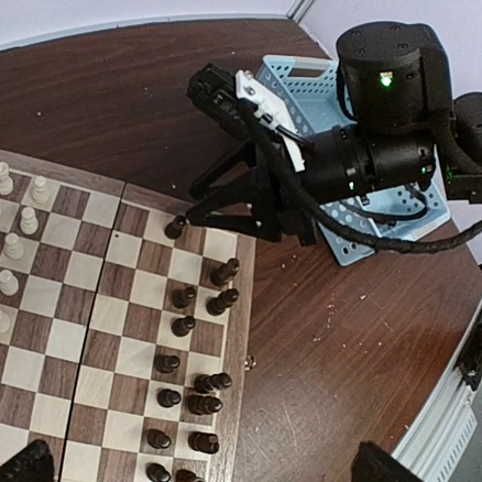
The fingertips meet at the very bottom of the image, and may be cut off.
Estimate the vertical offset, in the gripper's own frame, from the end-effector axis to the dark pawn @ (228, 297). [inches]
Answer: Move 2.2 in down.
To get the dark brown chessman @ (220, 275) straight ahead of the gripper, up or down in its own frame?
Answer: Shift down.
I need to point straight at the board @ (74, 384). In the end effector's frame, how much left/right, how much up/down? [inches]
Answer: It's 4.0 in left and 4.0 in down.
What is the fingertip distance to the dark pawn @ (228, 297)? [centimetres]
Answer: approx 21.7 cm
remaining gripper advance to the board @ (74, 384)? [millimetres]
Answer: Still 147 mm.
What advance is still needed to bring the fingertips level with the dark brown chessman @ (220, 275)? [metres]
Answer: About 0.240 m, forward only.
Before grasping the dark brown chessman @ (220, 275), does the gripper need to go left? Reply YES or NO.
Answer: NO
